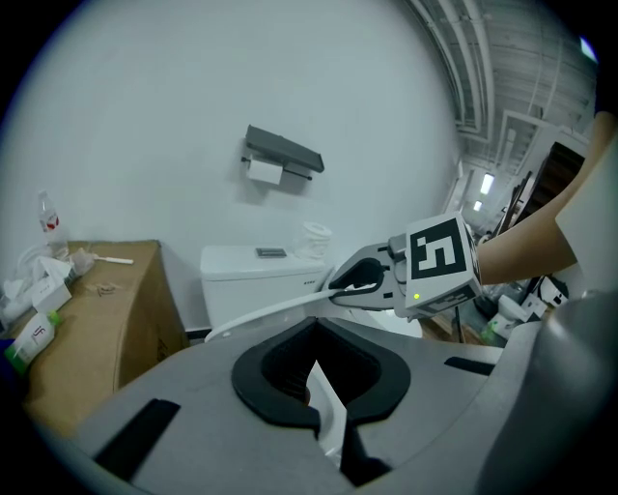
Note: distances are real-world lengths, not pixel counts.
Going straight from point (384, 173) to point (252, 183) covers 769 millimeters.
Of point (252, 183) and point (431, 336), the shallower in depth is point (252, 183).
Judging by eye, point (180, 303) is 526 millimeters from the camera.
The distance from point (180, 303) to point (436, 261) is 881 millimeters.
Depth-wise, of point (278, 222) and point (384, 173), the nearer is point (278, 222).
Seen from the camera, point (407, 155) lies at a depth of 818 millimeters.
